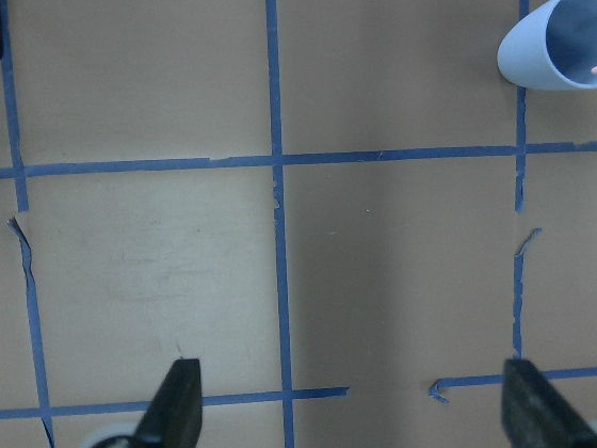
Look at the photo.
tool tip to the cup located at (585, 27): 40.1 cm.
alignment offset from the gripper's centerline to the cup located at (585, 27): 22.3 cm to the right; 17.0 cm up.
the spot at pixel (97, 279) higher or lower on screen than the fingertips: Higher.
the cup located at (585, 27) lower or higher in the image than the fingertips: Higher.
